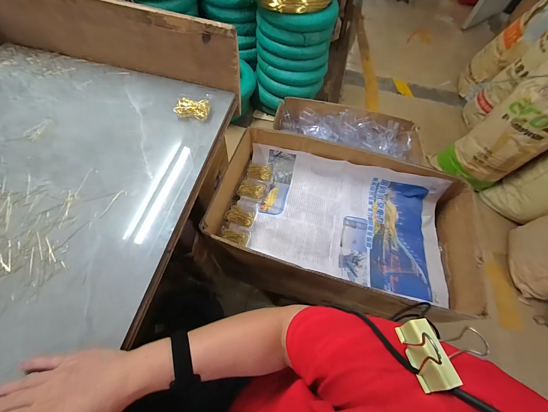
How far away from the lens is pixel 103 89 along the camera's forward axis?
56.6cm

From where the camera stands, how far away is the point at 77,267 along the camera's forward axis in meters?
0.367

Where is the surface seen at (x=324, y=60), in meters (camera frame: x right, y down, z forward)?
(0.323, -0.928, 1.517)

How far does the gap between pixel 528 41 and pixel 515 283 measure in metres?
1.668

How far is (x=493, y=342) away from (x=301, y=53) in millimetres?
1816

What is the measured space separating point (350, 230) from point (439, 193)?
270 mm

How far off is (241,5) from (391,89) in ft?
4.877

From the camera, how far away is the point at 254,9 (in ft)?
4.680

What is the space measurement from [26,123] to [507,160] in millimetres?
2019

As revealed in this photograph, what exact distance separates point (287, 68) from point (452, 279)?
1400mm

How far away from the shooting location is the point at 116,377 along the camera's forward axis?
272 millimetres

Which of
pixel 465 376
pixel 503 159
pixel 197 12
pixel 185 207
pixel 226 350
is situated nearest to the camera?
pixel 465 376

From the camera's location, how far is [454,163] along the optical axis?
60.48 inches

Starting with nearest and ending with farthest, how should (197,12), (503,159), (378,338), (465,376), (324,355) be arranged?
(465,376) < (378,338) < (324,355) < (503,159) < (197,12)

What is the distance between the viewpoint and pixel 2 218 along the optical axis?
0.393m

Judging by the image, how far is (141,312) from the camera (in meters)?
0.351

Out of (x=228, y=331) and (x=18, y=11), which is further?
(x=18, y=11)

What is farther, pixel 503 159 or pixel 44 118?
pixel 503 159

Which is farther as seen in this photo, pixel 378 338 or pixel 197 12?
pixel 197 12

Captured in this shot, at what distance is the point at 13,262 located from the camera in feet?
1.193

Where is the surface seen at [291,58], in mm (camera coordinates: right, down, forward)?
(106, -875, 1408)

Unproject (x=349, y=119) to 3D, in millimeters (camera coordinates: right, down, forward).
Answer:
(339, -384, 1059)

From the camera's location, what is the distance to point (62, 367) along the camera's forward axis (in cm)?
28.8
